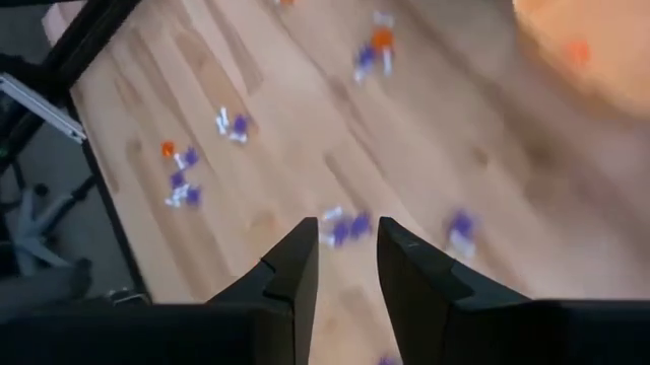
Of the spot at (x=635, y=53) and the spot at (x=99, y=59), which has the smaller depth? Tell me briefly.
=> I'd say the spot at (x=635, y=53).
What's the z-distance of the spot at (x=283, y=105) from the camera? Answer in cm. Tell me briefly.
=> Maybe 39.7 cm.
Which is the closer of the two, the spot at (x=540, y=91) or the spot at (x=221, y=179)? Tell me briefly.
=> The spot at (x=540, y=91), it seems.
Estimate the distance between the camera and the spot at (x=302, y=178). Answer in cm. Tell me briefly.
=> The spot at (x=302, y=178) sits about 37.9 cm away.
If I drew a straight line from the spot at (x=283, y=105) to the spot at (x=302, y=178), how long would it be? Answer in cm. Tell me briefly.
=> Best guess: 9.3 cm.
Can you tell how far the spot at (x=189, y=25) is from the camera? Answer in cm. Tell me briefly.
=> About 47.6 cm.
